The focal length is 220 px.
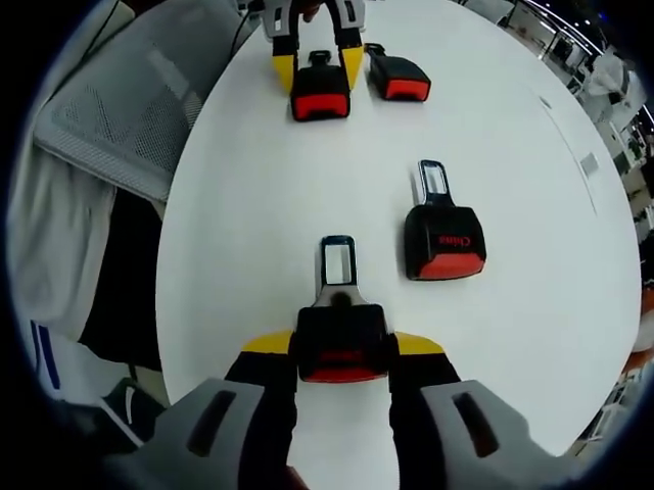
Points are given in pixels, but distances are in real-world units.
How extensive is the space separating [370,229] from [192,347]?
0.16 metres

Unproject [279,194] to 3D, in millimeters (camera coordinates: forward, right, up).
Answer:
(158, -41, 38)

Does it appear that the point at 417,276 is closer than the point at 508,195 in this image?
Yes

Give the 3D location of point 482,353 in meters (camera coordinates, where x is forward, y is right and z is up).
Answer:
(0.122, 0.115, -0.085)

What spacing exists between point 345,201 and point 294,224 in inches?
1.58

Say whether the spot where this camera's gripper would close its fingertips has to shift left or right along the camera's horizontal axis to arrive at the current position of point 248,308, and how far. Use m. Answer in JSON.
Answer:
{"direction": "left", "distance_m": 0.062}

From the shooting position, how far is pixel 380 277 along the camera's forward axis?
140 mm

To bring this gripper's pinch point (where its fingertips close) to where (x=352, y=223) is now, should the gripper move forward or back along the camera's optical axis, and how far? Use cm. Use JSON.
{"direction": "forward", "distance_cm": 2.5}

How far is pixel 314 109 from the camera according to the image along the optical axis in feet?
0.53

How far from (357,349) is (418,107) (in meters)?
0.23

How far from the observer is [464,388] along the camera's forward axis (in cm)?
5.3

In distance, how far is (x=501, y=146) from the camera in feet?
0.58

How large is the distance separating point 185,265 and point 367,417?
17.6cm

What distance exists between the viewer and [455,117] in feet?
0.61

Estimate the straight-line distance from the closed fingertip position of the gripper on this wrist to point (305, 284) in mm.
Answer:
44

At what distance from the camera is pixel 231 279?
5.53 inches

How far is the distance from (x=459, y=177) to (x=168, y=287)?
26.6 cm

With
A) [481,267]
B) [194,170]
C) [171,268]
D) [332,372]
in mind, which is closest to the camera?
[332,372]

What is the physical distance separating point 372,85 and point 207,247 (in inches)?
9.42

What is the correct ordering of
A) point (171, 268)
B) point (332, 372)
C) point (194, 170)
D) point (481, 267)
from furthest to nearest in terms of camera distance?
point (194, 170) > point (171, 268) > point (481, 267) > point (332, 372)

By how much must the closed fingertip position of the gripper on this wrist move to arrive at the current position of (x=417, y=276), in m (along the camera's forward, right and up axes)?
(0.001, 0.048, 0.042)

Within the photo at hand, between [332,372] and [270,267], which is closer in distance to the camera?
[332,372]

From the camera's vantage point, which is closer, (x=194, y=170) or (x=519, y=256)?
(x=519, y=256)

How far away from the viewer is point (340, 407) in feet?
0.38

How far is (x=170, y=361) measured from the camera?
12.0 cm

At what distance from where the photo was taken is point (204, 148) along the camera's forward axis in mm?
176

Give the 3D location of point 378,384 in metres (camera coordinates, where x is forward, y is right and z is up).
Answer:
(0.120, 0.030, -0.093)
